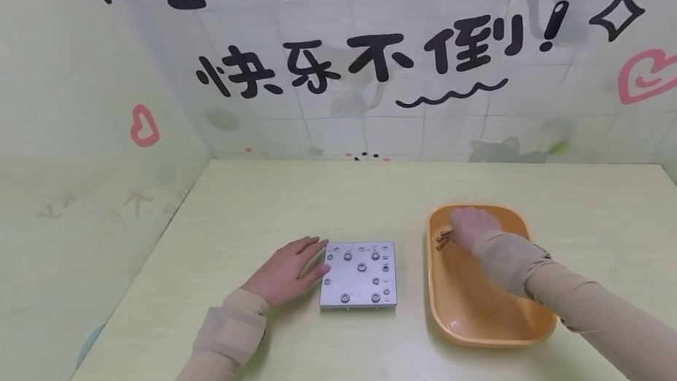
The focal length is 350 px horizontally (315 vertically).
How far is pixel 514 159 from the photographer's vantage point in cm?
72.2

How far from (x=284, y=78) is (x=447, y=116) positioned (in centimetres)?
32.0

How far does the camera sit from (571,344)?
464 millimetres

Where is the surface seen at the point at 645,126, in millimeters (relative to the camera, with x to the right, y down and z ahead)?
(588, -132, 606)

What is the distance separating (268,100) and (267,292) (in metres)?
0.385

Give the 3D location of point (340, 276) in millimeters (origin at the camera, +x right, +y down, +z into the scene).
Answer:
(4, 147, 562)

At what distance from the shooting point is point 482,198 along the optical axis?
26.24 inches

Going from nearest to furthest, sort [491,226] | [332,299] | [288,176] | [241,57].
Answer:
[491,226] → [332,299] → [241,57] → [288,176]

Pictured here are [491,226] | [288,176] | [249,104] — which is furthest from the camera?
[288,176]

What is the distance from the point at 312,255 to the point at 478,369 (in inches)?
11.42

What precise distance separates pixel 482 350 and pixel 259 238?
42.7 centimetres

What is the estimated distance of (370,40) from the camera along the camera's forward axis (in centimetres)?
54.3

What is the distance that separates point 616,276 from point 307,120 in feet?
2.042

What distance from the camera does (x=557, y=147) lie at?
0.681 meters

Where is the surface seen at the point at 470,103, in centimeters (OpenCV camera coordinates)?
(24.9, -18.0, 62.7)

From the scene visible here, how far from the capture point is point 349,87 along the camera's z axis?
0.631 m

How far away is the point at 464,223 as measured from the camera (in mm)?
486

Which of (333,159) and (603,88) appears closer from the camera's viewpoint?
(603,88)

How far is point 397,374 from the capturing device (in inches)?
19.62

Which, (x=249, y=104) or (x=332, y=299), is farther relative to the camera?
(x=249, y=104)

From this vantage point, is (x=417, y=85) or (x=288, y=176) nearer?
(x=417, y=85)

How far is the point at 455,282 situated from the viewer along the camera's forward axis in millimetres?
574

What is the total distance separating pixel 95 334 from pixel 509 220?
26.72 inches
